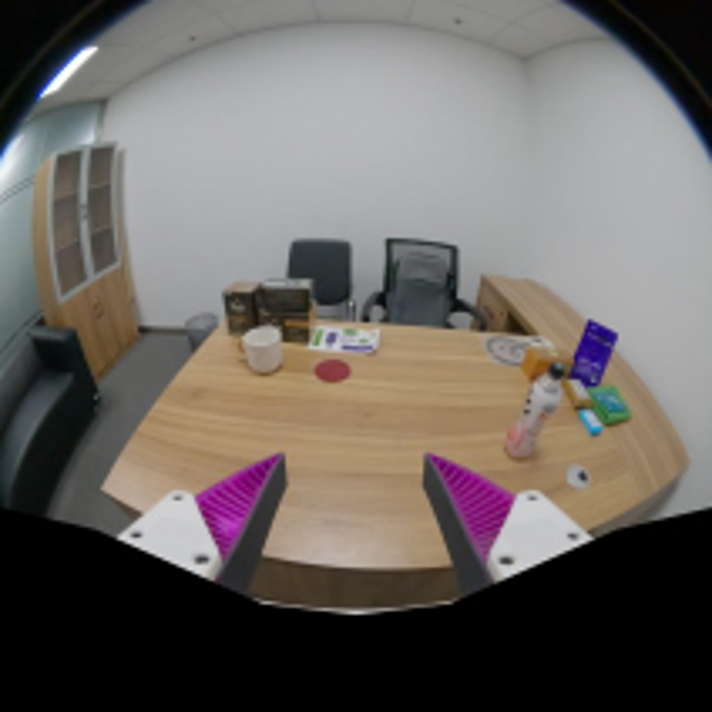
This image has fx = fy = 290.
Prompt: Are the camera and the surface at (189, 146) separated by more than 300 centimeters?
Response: Nope

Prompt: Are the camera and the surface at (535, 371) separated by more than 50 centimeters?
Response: Yep

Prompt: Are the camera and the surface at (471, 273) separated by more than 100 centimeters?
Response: Yep

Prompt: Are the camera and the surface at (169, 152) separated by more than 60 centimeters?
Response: Yep

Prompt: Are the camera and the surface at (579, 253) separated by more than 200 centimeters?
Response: Nope

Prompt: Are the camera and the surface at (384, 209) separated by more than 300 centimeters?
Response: Nope

